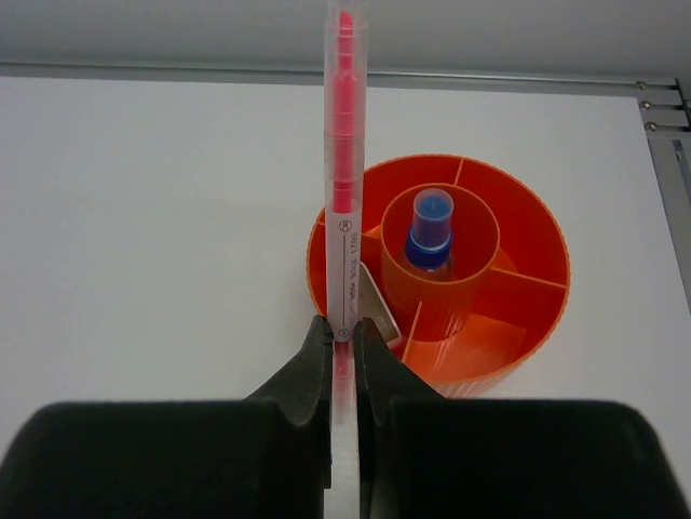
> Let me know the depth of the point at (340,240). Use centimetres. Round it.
12 centimetres
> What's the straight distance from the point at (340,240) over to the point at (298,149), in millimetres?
313 millimetres
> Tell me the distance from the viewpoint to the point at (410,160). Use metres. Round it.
0.28 metres
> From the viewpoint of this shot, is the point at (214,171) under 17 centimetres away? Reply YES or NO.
NO
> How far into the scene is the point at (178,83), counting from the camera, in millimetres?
474 millimetres
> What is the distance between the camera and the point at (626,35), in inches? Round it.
17 inches
